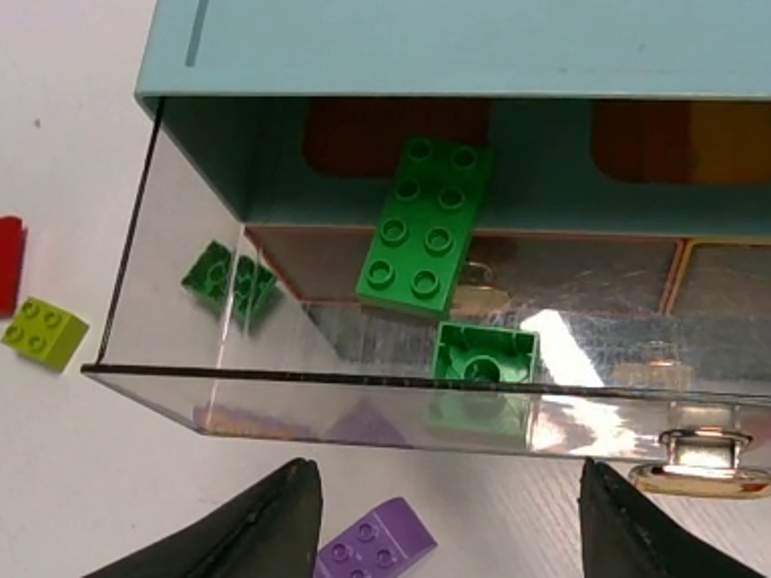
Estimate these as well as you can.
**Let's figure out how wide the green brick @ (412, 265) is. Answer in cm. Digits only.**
3.2

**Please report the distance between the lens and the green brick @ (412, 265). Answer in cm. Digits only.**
26.8

